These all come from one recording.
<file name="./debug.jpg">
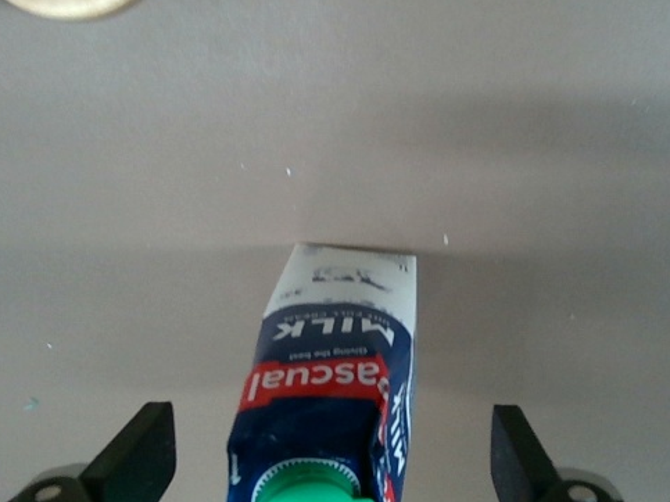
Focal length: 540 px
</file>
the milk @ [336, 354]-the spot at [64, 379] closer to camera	The milk @ [336, 354]
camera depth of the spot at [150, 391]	15.0 inches
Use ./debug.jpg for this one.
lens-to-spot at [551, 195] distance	12.2 inches
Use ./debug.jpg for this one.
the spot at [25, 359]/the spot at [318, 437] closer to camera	The spot at [318, 437]
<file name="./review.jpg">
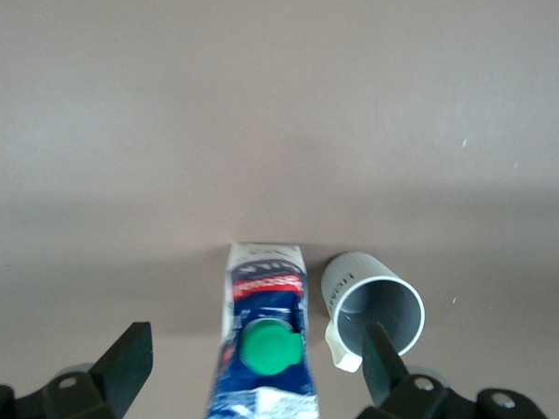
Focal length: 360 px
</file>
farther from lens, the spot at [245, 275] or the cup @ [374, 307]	The cup @ [374, 307]
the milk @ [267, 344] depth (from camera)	8.2 inches
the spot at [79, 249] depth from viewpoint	15.5 inches
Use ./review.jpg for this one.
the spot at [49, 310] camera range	15.8 inches
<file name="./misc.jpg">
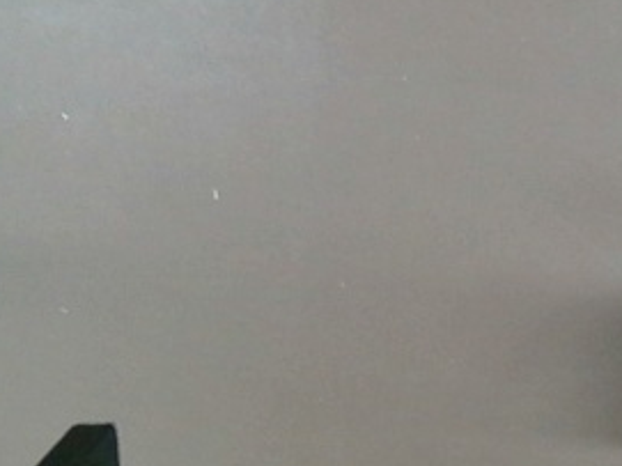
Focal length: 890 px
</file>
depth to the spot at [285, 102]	21.1 inches
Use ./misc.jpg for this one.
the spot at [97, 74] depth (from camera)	21.7 inches
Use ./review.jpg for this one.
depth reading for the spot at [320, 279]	16.0 inches
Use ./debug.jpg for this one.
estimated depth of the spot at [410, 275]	11.8 inches
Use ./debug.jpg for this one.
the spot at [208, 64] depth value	12.1 inches
